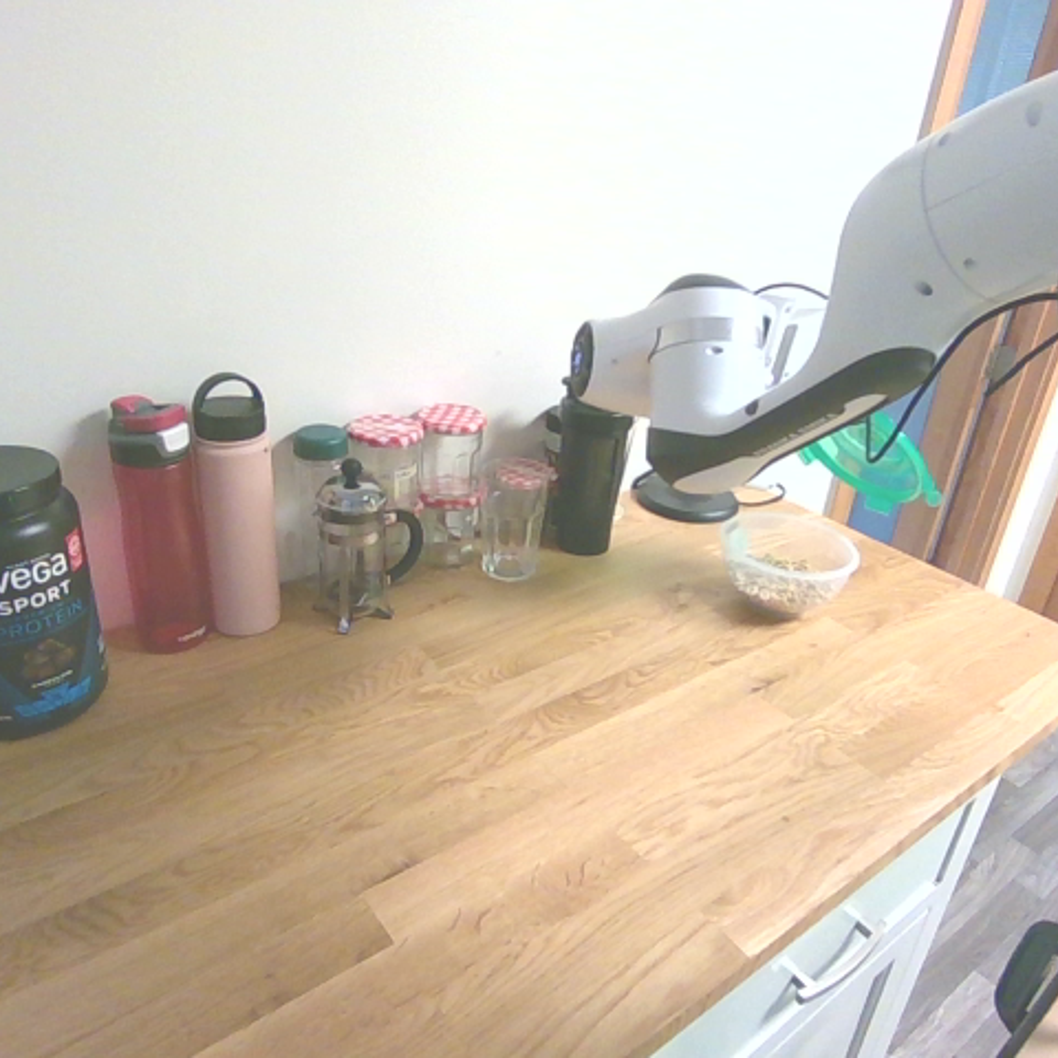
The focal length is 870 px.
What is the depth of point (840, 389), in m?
0.56
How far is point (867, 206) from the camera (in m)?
0.52
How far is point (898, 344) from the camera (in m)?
0.53
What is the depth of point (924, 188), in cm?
48.3
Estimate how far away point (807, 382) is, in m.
0.58
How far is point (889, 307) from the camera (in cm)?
51.8
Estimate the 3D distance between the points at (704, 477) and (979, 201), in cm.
28.5
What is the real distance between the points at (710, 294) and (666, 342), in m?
0.05
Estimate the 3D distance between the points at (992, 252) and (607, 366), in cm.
33.5
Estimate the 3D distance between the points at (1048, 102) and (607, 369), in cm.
37.9
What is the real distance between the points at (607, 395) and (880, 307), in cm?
28.7
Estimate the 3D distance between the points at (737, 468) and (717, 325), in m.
0.12
